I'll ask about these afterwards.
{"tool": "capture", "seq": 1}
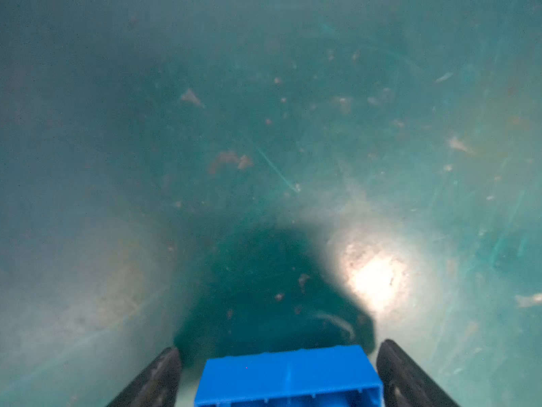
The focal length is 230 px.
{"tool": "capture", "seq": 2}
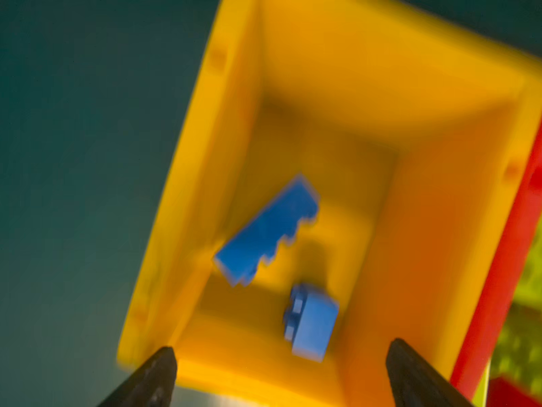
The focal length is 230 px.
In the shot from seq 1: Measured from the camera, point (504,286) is 96 millimeters away.
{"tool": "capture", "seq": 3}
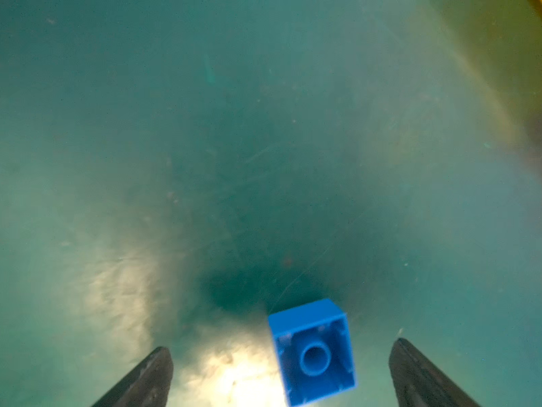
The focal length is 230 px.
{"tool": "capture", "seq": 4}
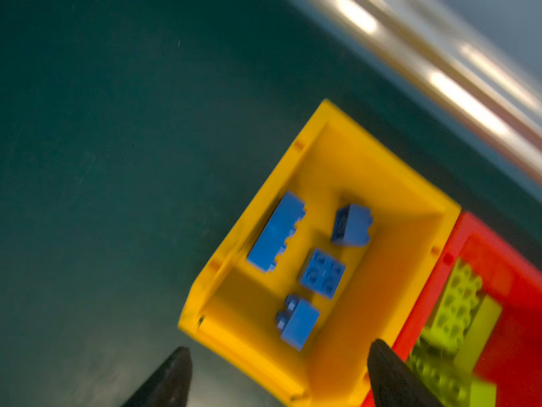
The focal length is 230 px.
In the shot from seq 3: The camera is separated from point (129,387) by 68 millimeters.
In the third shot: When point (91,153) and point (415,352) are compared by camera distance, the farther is point (91,153).
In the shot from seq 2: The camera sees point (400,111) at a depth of 117 millimeters.
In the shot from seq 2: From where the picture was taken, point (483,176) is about 88 millimeters away.
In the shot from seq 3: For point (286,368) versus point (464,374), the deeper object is point (464,374).
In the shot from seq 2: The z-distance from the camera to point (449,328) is 83 millimeters.
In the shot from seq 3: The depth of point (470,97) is 125 millimeters.
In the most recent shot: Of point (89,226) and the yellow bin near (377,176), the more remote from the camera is point (89,226).
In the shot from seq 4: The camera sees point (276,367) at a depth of 157 millimeters.
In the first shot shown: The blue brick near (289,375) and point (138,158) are 93 millimeters apart.
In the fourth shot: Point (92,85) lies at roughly 228 millimeters from the camera.
